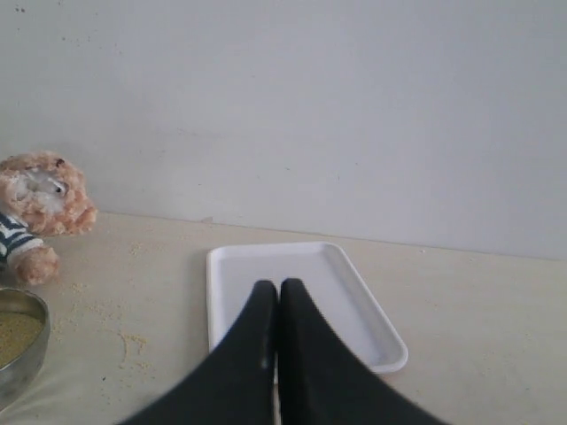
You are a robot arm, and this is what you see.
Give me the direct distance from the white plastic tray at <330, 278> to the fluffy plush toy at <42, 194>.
14.8in

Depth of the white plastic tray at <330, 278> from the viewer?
23.1in

